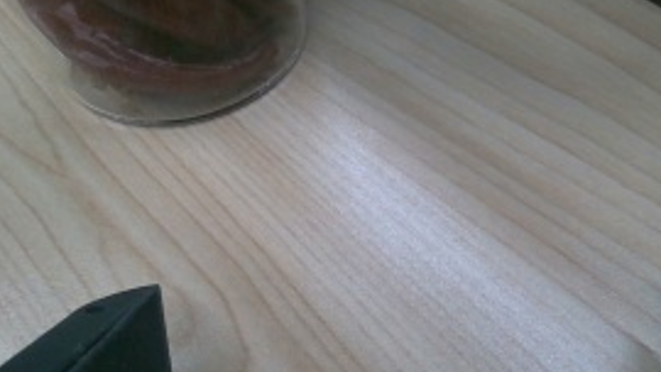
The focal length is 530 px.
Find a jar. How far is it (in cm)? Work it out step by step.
Location: (179, 40)
Edge pixels: (55, 46), (302, 46)
Apparent span = 302 - 55 = 247 px
Actual span: about 5.4 cm
Distance = focal length * actual span / apparent span = 530 * 5.4 / 247 = 11.6 cm
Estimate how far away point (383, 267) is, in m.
0.11
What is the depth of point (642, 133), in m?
0.12
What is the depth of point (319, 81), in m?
0.13
